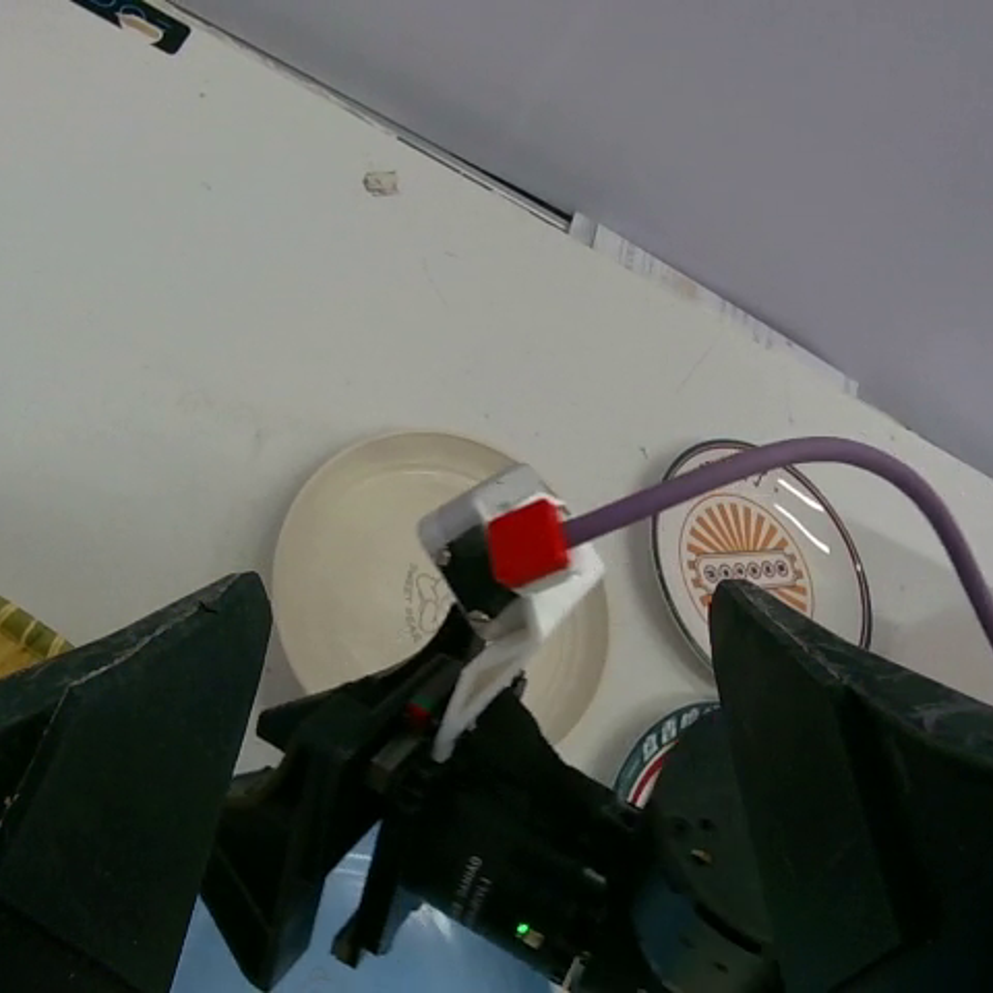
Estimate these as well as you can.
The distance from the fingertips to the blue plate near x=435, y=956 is 30.3 cm.
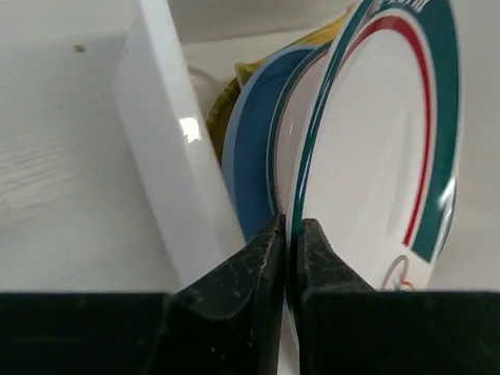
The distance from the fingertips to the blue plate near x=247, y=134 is 11.2 cm.
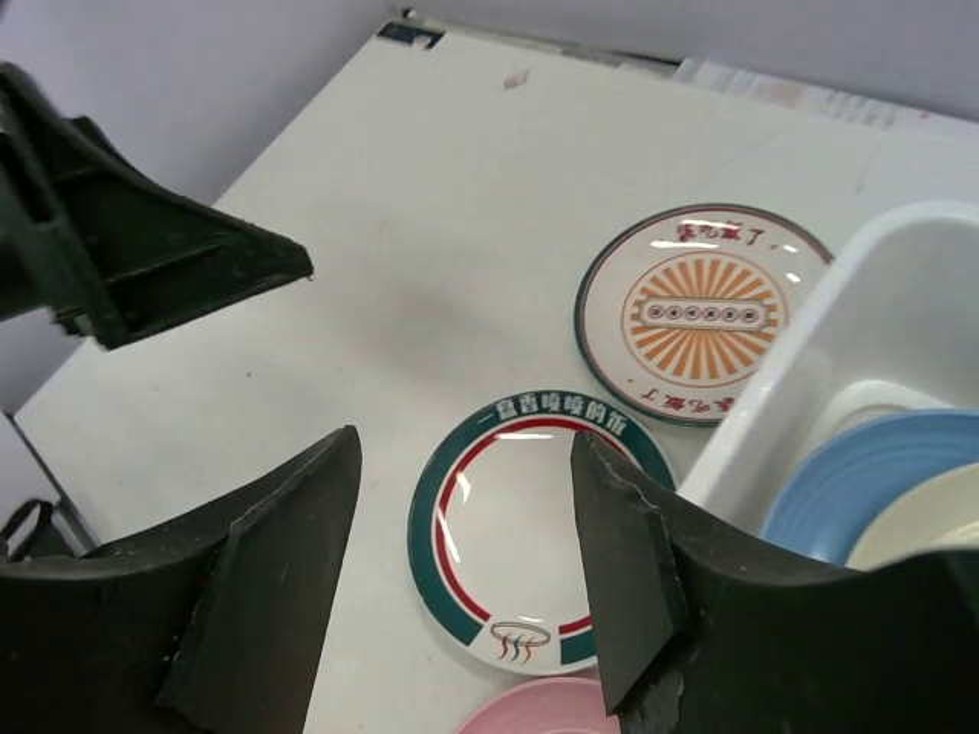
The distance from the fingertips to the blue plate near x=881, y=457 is 26.0 cm.
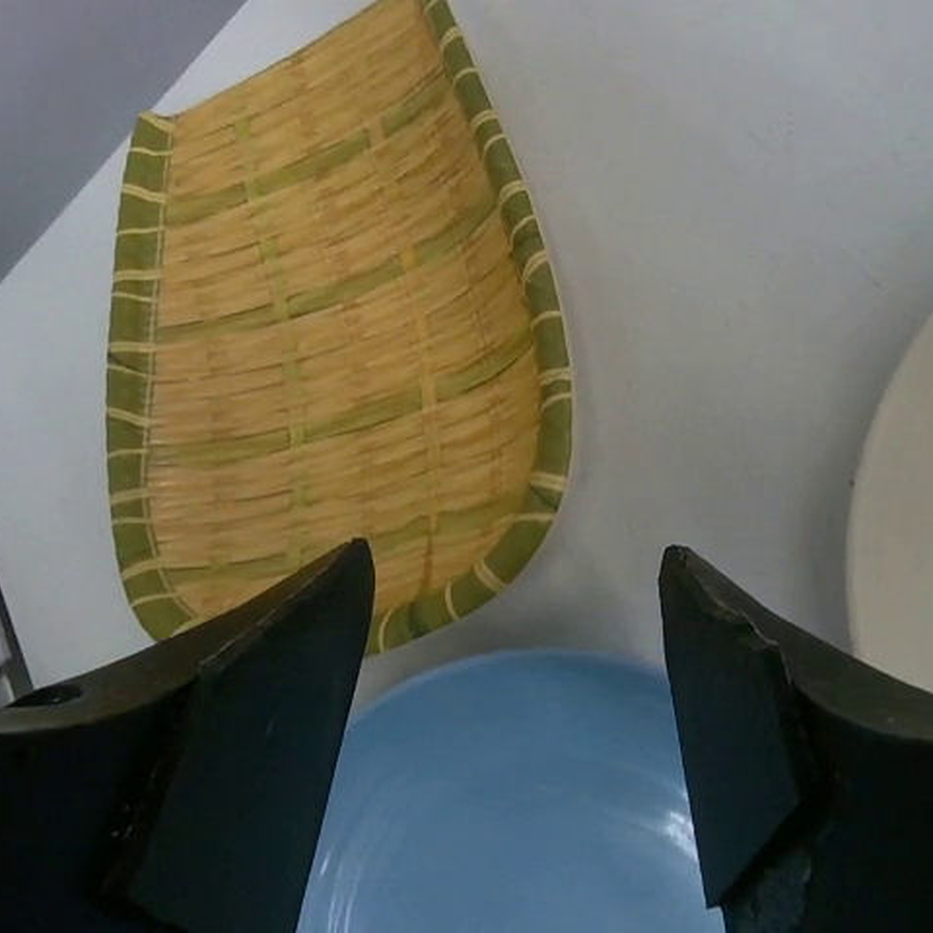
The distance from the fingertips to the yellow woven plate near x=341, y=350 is 13.5 cm.
